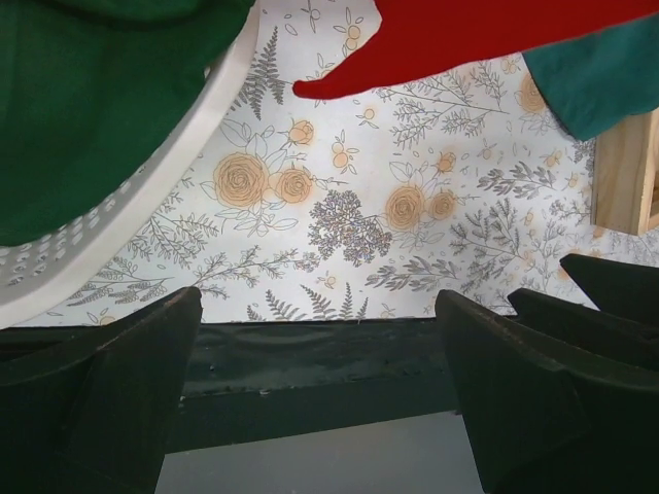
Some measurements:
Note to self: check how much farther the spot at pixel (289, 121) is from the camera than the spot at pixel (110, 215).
My estimate is 4.0 inches.
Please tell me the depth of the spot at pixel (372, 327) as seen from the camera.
About 15.2 inches from the camera.
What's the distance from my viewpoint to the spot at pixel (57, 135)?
Maybe 7.3 inches.
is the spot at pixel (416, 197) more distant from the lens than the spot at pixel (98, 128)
yes
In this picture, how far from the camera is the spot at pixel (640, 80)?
Looks like 14.2 inches.
